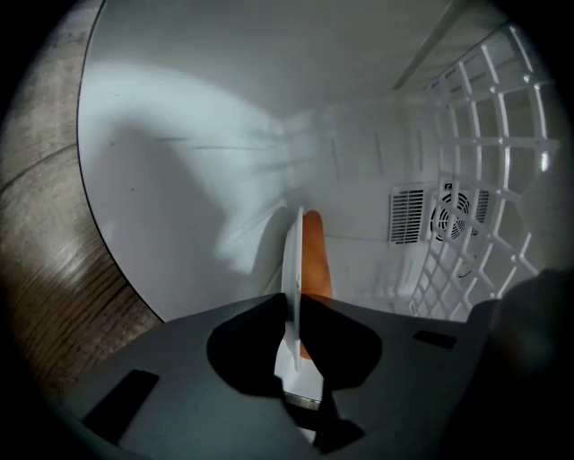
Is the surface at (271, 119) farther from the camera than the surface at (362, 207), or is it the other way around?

The surface at (362, 207)

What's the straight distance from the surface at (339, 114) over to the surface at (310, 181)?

Roughly 10.0 cm

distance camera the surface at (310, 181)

Roughly 19.3 cm

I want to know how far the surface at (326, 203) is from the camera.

Roughly 20.1 cm

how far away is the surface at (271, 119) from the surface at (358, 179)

Roughly 13.9 cm

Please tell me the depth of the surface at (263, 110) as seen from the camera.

Roughly 12.5 cm

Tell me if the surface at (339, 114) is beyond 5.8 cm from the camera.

Yes

